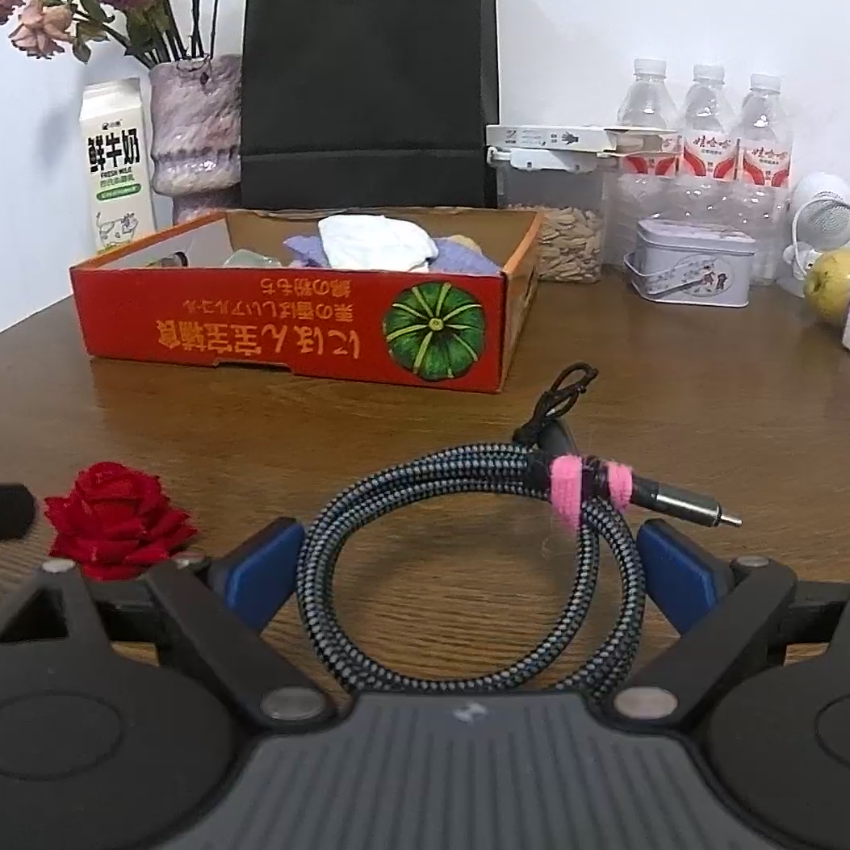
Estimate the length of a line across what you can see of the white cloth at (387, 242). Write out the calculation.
True span: about 7.8 cm
Edge pixels: (322, 241), (434, 244)
Span in the image = sqrt((434 - 322)^2 + (244 - 241)^2) = 112 px
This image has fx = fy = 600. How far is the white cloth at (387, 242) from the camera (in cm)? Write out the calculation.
Distance from the camera = focal length * true span / span in the image = 600 * 7.8 / 112 = 41.8 cm
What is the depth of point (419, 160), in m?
0.52
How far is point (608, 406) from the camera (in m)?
0.34
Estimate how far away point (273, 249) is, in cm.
57.4
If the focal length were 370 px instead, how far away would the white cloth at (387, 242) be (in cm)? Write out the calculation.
Distance from the camera = focal length * true span / span in the image = 370 * 7.8 / 112 = 25.8 cm
